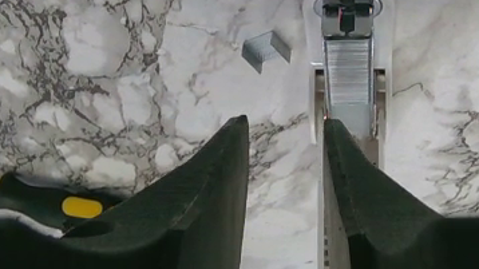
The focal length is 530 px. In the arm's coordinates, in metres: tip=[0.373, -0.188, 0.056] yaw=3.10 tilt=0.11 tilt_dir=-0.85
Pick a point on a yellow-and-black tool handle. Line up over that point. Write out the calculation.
Yellow-and-black tool handle: at (56, 208)
Where the gripper would land: (298, 36)
Offset right in the image ≈ -0.122 m
Offset up in the image ≈ -0.117 m
Image right, in the arm's axes = (cos(yaw), sin(yaw)) = (cos(3.10), sin(3.10)) = (-0.999, 0.042)
Image up, in the arm's axes = (-sin(yaw), cos(yaw)) = (-0.042, -0.999)
Move = offset right × image right + offset up × image up = -0.122 × (-0.999, 0.042) + (-0.117) × (-0.042, -0.999) = (0.127, 0.112) m
New position = tip + move = (0.373, -0.188) + (0.127, 0.112) = (0.500, -0.076) m
Distance to move = √(0.127² + 0.112²) = 0.169 m
Lined up before the move (within 0.02 m)? 0.169 ≥ 0.02, so no
